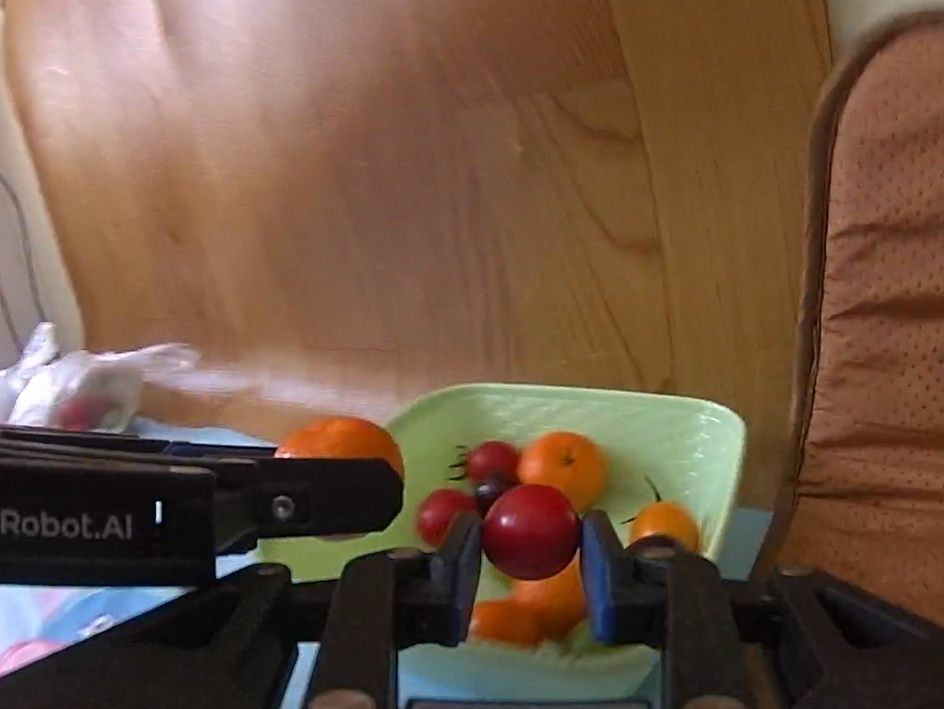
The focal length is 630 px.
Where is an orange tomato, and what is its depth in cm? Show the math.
Position in the image: (568, 462)
Opposite edges: (527, 446), (605, 485)
Size in pixels = √((605 - 527)² + (485 - 446)²) = 87 px
Actual size ≈ 4.0 cm
Depth = focal length × actual size / size in pixels = 630 × 4.0 / 87 = 29.0 cm
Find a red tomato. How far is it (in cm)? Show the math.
Position in the image: (531, 531)
Opposite edges: (531, 485), (531, 579)
Size in pixels = 579 - 485 = 94 px
Actual size ≈ 2.1 cm
Depth = focal length × actual size / size in pixels = 630 × 2.1 / 94 = 14.1 cm
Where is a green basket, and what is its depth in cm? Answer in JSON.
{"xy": [676, 443], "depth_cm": 28.5}
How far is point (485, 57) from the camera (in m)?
0.261
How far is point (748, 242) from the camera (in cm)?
26.7
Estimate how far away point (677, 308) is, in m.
0.298
